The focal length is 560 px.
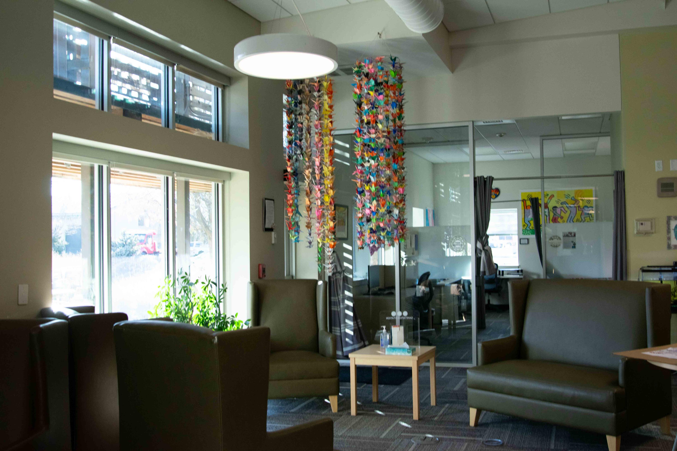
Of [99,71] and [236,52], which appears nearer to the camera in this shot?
[236,52]

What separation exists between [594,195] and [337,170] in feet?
9.47

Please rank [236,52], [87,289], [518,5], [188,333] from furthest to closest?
[518,5], [87,289], [236,52], [188,333]

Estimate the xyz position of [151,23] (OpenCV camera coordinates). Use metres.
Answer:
(-1.46, -1.57, 4.39)

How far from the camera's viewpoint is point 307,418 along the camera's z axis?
14.5 ft

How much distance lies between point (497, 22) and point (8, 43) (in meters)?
4.63

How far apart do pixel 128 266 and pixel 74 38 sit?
1.73 m

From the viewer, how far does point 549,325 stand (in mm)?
4445

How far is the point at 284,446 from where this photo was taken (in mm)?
2344

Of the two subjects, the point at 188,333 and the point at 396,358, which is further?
the point at 396,358

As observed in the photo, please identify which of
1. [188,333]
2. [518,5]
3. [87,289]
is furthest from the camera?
[518,5]

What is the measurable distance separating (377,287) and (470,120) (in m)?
2.16

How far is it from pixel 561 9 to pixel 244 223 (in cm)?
389

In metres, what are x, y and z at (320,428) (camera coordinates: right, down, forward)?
(-0.08, 0.90, 2.50)

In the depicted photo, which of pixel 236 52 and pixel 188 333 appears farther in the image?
pixel 236 52

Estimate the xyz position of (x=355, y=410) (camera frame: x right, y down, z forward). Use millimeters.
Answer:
(139, 1485, 4512)

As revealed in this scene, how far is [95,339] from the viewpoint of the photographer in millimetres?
3207

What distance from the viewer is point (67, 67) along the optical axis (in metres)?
3.96

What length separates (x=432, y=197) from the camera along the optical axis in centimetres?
645

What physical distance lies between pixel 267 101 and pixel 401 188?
175 centimetres

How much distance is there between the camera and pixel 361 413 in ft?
15.0

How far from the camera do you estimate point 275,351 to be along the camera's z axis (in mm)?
5090

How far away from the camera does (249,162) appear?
18.8 ft
